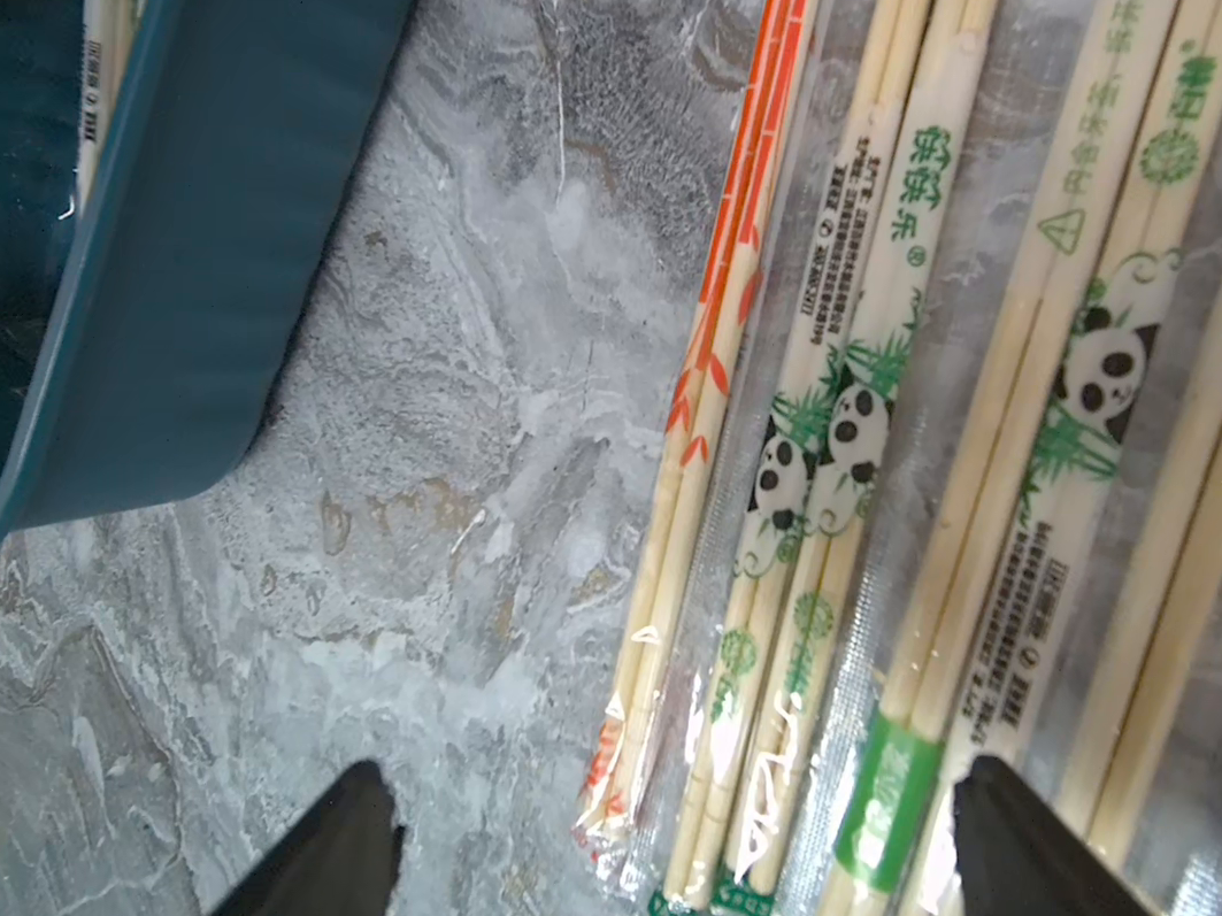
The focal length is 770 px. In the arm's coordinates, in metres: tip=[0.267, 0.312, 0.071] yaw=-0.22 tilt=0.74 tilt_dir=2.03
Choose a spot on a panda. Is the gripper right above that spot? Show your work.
Panda: at (859, 412)
Spot straight below the gripper: (837, 682)
Gap right in the image: about 0.006 m
Gap up in the image: about 0.046 m
Image right, in the arm's axes = (cos(yaw), sin(yaw)) = (cos(-0.22), sin(-0.22)) = (0.976, -0.218)
Image up, in the arm's axes = (-sin(yaw), cos(yaw)) = (0.218, 0.976)
Move = gap right * image right + gap up * image up = 0.006 * (0.976, -0.218) + 0.046 * (0.218, 0.976) = (0.016, 0.044) m
Goal = tip + move = (0.267, 0.312) + (0.016, 0.044) = (0.283, 0.356) m
Distance to move = sqrt(0.016^2 + 0.044^2) = 0.047 m
Lined up (within 0.02 m)? 0.047 >= 0.02, so no
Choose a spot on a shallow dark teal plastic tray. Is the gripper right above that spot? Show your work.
Shallow dark teal plastic tray: at (54, 354)
Spot straight below the gripper: (837, 682)
Gap right in the image: about -0.148 m
Gap up in the image: about 0.058 m
Image right, in the arm's axes = (cos(yaw), sin(yaw)) = (cos(-0.22), sin(-0.22)) = (0.976, -0.218)
Image up, in the arm's axes = (-sin(yaw), cos(yaw)) = (0.218, 0.976)
Move = gap right * image right + gap up * image up = -0.148 * (0.976, -0.218) + 0.058 * (0.218, 0.976) = (-0.132, 0.089) m
Goal = tip + move = (0.267, 0.312) + (-0.132, 0.089) = (0.135, 0.401) m
Distance to move = sqrt((-0.132)^2 + 0.089^2) = 0.159 m
Lined up (within 0.02 m)? 0.159 >= 0.02, so no
